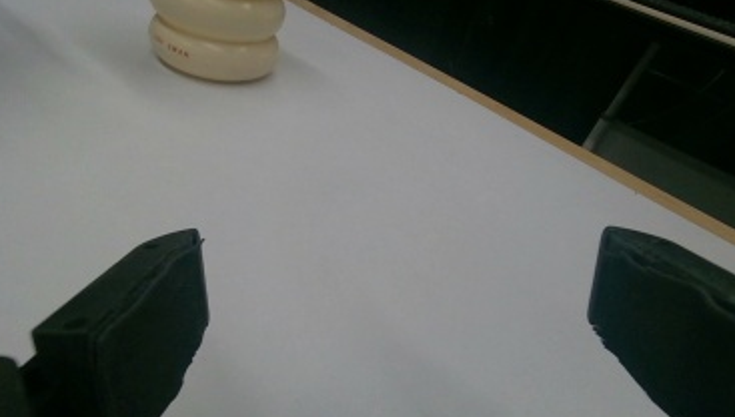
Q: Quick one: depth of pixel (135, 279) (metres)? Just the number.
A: 0.071
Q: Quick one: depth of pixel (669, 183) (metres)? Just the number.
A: 1.560
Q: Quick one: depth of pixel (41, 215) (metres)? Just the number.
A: 0.195
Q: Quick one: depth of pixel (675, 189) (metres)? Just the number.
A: 1.552
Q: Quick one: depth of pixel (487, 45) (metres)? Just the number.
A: 1.564
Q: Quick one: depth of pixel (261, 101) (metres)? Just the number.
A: 0.341
